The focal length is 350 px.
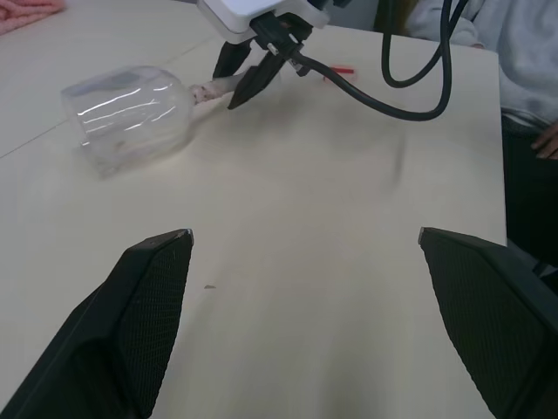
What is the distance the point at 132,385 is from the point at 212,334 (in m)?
0.120

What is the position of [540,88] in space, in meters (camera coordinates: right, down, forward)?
(0.617, -0.289, 0.799)

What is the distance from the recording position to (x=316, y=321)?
0.185 meters

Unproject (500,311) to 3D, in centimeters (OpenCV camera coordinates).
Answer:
(4.3, 1.9, 6.5)

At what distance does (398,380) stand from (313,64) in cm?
21.7

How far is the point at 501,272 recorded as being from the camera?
0.067m

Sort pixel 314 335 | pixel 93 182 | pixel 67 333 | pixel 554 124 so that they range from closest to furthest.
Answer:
pixel 67 333, pixel 314 335, pixel 93 182, pixel 554 124

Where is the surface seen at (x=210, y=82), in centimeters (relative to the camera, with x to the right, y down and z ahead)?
(-6.1, -11.5, 30.7)

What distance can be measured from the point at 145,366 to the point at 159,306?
0.012 metres

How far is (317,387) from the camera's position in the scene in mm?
161

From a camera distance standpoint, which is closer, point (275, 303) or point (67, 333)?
point (67, 333)

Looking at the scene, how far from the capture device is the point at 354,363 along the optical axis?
0.555ft

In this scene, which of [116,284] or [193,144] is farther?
[193,144]

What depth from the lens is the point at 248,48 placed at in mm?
308

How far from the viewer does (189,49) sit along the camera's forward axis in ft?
1.536

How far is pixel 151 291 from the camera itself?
0.071 meters

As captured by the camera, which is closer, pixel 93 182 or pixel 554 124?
pixel 93 182

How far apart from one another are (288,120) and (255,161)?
0.072 meters

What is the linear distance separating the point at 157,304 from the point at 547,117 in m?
1.008

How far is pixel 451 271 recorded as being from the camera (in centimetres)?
8.6

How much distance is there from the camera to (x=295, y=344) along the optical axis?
0.176 m

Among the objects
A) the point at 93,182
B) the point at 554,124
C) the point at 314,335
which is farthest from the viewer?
the point at 554,124
